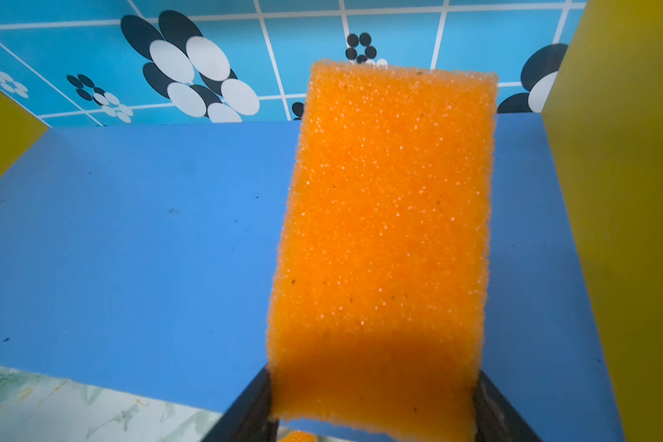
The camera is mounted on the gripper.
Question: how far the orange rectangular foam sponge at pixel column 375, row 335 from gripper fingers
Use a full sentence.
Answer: Measured at the fingertips, my distance to the orange rectangular foam sponge at pixel column 375, row 335 is 2.3 cm.

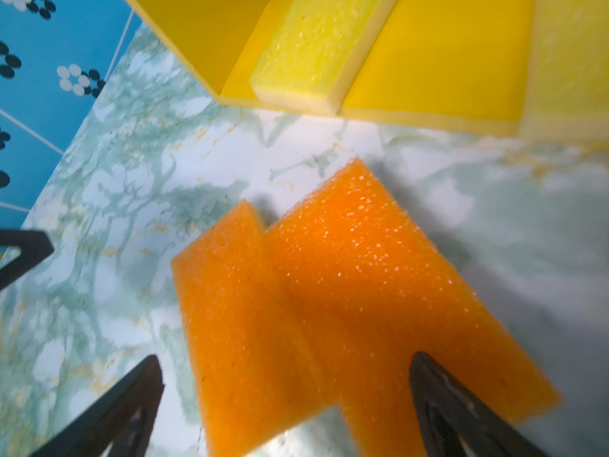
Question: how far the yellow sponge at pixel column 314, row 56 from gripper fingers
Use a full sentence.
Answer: Measured at the fingertips, my distance to the yellow sponge at pixel column 314, row 56 is 16.9 cm.

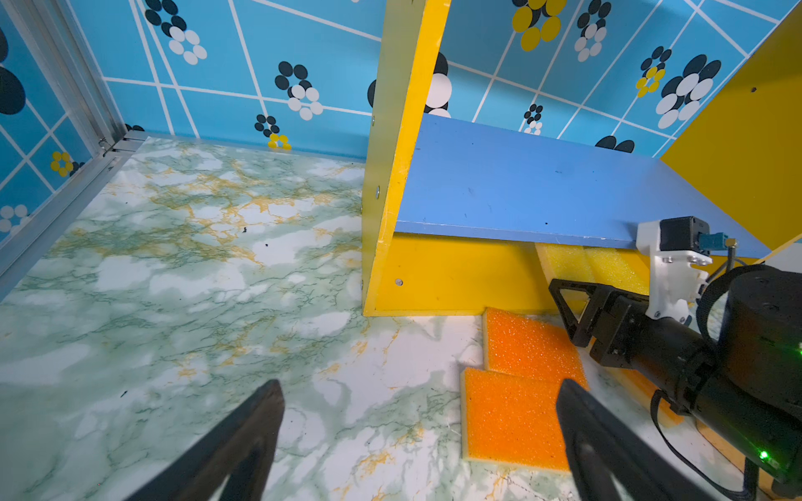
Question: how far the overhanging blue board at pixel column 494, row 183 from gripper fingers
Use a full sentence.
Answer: Measured at the fingertips, my distance to the overhanging blue board at pixel column 494, row 183 is 24.8 cm.

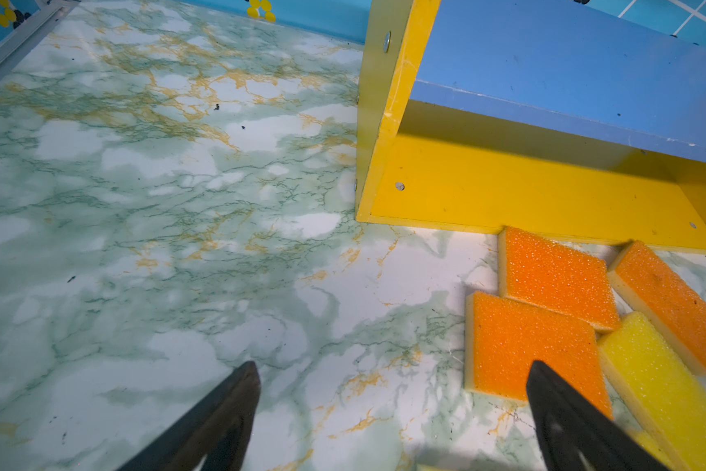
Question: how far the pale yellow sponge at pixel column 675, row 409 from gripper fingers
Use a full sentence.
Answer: Measured at the fingertips, my distance to the pale yellow sponge at pixel column 675, row 409 is 29.5 cm.

